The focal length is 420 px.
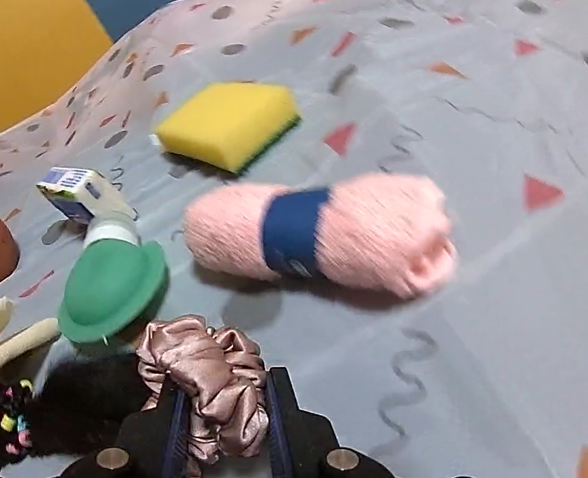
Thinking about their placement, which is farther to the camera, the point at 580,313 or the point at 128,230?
the point at 128,230

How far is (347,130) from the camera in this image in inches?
9.98

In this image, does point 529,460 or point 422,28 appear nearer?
point 529,460

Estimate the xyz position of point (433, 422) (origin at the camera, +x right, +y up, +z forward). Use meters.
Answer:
(0.048, -0.059, 0.124)

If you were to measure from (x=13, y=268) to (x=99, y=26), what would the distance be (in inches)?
28.81

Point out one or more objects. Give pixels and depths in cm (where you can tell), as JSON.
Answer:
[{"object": "green felt hat", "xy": [112, 291], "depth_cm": 19.7}, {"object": "shiny mauve satin scrunchie", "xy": [210, 382], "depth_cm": 9.8}, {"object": "black fluffy hairpiece", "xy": [92, 402], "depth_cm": 14.6}, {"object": "blue band", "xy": [294, 233]}]

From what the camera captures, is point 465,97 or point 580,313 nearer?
point 580,313

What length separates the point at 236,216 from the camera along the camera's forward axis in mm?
184

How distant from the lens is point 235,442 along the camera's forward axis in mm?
97

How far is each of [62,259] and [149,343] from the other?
0.741 ft

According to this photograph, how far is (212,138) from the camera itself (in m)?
0.26

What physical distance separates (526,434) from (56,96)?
3.402 ft

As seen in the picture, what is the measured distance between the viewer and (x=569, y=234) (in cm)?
15.5

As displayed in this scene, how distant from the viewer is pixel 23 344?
187 mm

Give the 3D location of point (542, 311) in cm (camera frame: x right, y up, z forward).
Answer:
(9.6, -2.5, 13.7)

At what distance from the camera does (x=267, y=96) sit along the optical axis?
0.28 m

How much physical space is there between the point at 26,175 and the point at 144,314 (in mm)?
491

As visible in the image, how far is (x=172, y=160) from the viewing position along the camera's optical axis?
1.063ft
